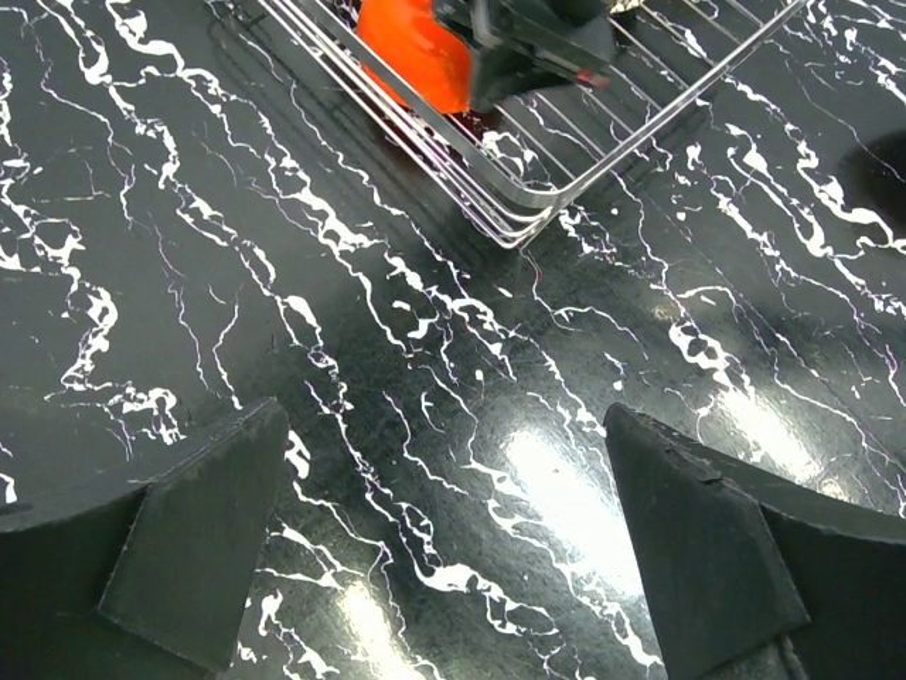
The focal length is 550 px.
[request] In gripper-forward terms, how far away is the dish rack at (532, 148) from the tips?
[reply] 28.9 cm.
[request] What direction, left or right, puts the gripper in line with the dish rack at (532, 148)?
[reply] Right.
